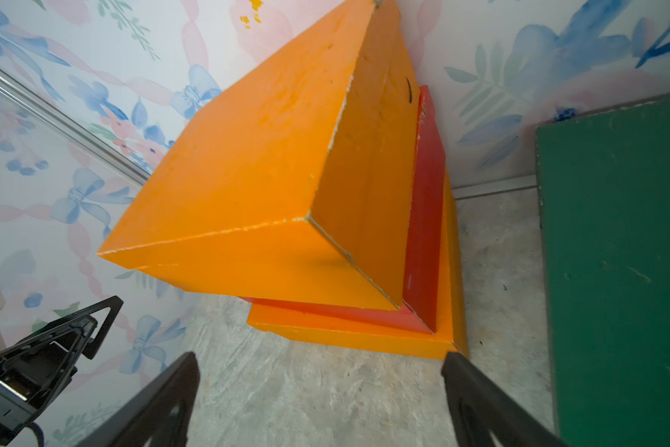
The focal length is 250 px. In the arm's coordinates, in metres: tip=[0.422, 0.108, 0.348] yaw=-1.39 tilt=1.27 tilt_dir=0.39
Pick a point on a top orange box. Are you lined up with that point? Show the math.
Top orange box: at (269, 210)
Going straight down, the gripper lands at: (477, 440)
Gap right in the image ≈ -0.018 m
Gap up in the image ≈ 0.063 m
Image right, in the arm's axes = (cos(yaw), sin(yaw)) = (cos(-1.39), sin(-1.39)) = (0.180, -0.984)
Image up, in the arm's axes = (-sin(yaw), cos(yaw)) = (0.984, 0.180)
Move = gap right × image right + gap up × image up = -0.018 × (0.180, -0.984) + 0.063 × (0.984, 0.180) = (0.059, 0.029) m
New position = tip + move = (0.422, 0.108) + (0.059, 0.029) = (0.481, 0.137) m
Distance to move = √(0.059² + 0.029²) = 0.066 m
Lined up (within 0.02 m)? 0.066 ≥ 0.02, so no
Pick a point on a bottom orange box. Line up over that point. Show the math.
Bottom orange box: at (299, 326)
Going straight down, the gripper lands at: (477, 440)
Gap right in the image ≈ -0.188 m
Gap up in the image ≈ 0.124 m
Image right, in the arm's axes = (cos(yaw), sin(yaw)) = (cos(-1.39), sin(-1.39)) = (0.180, -0.984)
Image up, in the arm's axes = (-sin(yaw), cos(yaw)) = (0.984, 0.180)
Move = gap right × image right + gap up × image up = -0.188 × (0.180, -0.984) + 0.124 × (0.984, 0.180) = (0.088, 0.207) m
New position = tip + move = (0.422, 0.108) + (0.088, 0.207) = (0.510, 0.315) m
Distance to move = √(0.088² + 0.207²) = 0.225 m
Lined up to begin with (within 0.02 m)? 0.225 ≥ 0.02, so no
